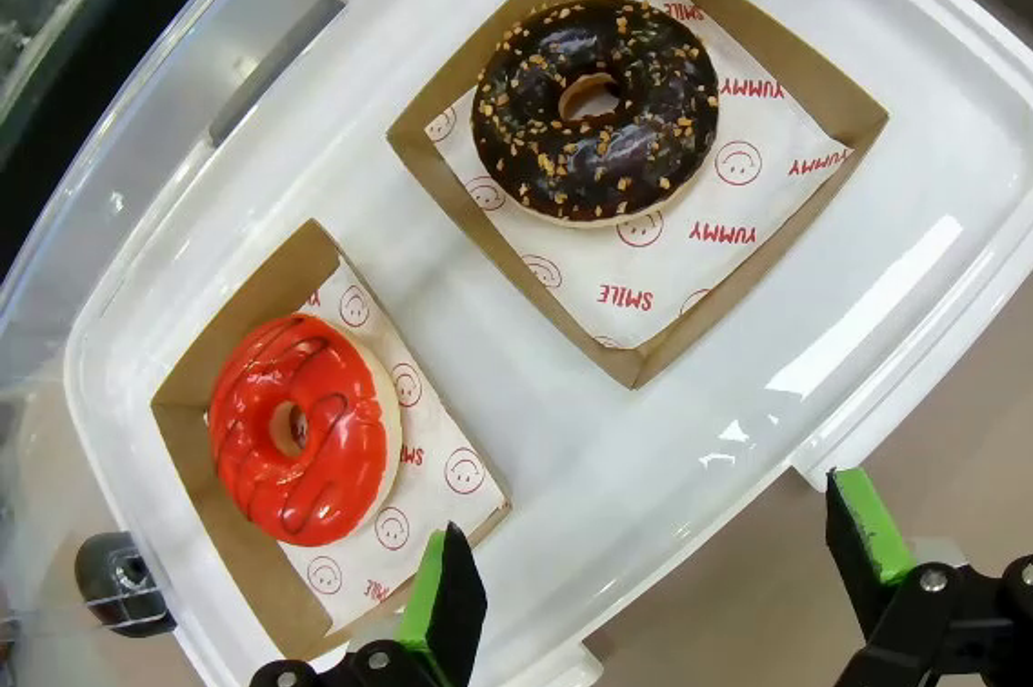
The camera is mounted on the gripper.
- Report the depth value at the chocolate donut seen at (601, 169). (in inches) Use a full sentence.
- From the viewpoint of this photo, the chocolate donut seen at (601, 169) is 8.8 in away.
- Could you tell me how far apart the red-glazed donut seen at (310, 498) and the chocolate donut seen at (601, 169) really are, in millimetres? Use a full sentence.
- The vector from the red-glazed donut seen at (310, 498) to the chocolate donut seen at (601, 169) has a length of 166 mm.
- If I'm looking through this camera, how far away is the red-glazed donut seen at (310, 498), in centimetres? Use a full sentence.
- The estimated depth of the red-glazed donut seen at (310, 498) from the camera is 23.4 cm.
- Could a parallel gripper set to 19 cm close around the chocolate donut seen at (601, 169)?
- yep
